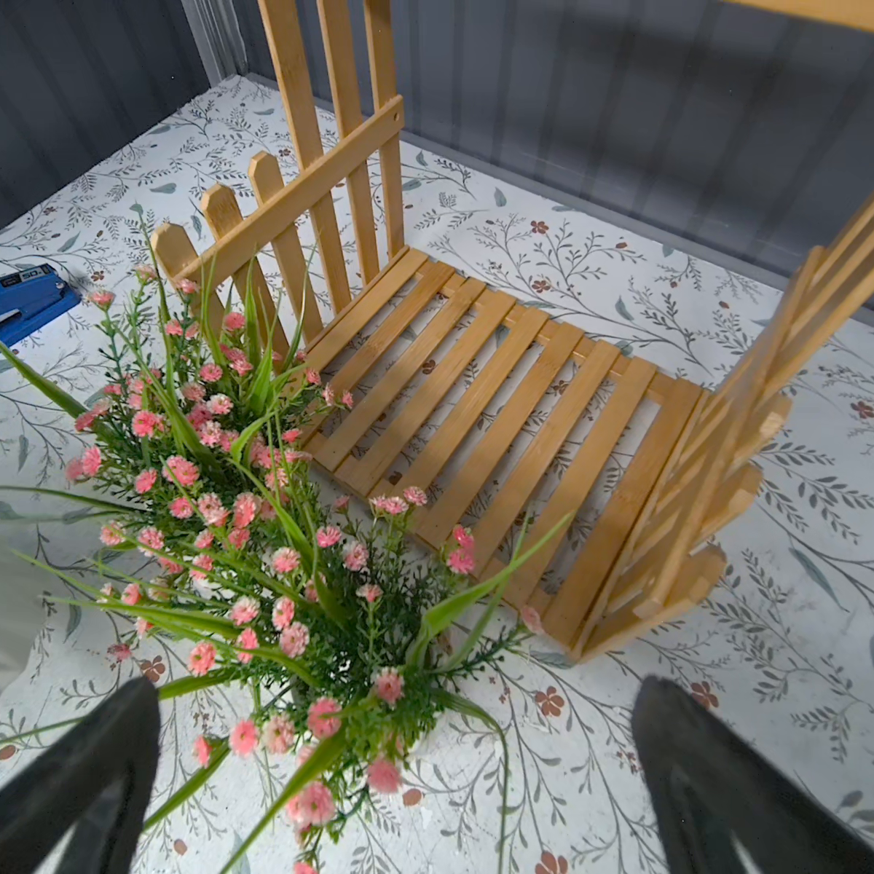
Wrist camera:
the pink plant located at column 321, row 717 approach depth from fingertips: 0.041 m.
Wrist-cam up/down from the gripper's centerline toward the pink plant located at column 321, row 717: Down.
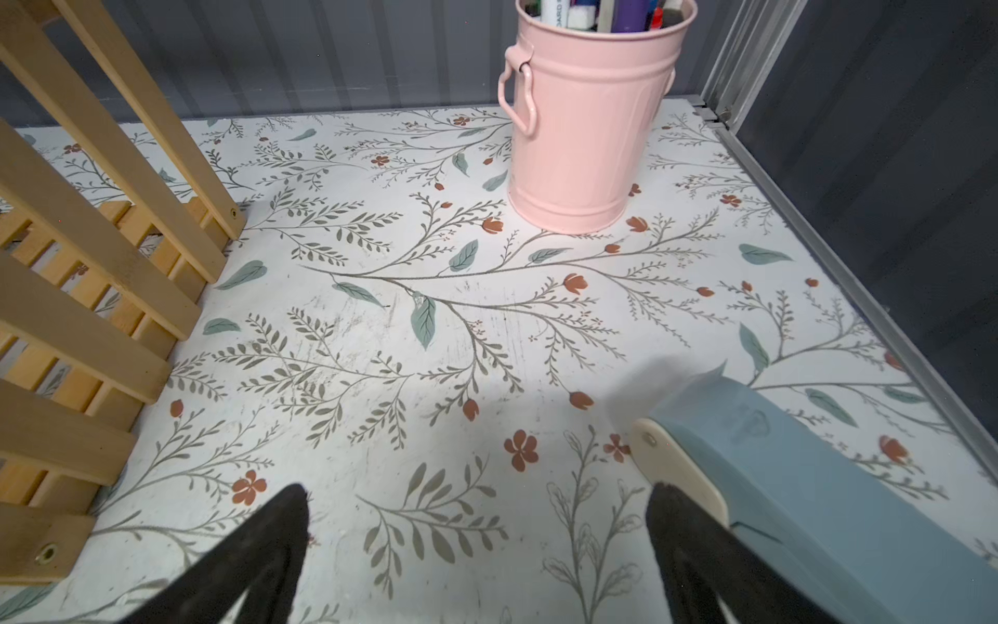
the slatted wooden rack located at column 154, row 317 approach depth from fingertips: 0.099 m.
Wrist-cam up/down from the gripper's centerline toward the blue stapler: Down.
